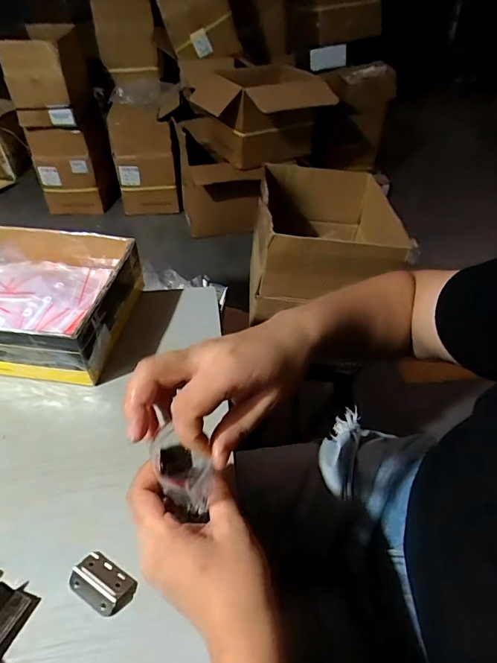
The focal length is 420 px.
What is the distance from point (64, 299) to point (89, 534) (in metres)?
0.26

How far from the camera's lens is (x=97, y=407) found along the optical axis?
1.386 feet

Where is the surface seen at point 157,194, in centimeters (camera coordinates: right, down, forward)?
(-47.2, -71.1, 217.0)

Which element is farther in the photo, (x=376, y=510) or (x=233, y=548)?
(x=376, y=510)

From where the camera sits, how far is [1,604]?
0.960ft

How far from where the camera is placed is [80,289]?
49.4 cm

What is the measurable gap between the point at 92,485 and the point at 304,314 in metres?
0.23

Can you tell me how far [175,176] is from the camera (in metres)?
2.13

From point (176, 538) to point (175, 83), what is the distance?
86.29 inches

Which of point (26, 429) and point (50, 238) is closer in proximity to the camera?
point (26, 429)

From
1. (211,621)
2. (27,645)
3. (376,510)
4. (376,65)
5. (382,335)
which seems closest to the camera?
(211,621)

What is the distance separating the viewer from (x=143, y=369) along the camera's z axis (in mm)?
260

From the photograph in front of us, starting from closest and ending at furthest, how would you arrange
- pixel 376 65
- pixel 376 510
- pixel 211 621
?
pixel 211 621 < pixel 376 510 < pixel 376 65

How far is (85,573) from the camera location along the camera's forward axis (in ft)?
1.00

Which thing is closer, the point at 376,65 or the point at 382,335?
the point at 382,335

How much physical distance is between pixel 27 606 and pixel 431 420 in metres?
1.29

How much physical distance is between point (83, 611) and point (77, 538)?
0.05m

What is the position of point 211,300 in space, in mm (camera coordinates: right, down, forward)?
(-49, -41, 559)

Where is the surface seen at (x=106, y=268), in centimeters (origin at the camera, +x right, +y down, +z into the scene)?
(-18.3, -8.1, 53.7)

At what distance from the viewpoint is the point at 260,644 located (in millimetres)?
234

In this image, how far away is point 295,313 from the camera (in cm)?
33.3

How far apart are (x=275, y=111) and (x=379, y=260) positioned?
48.08 inches

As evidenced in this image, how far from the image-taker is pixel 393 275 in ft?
1.38
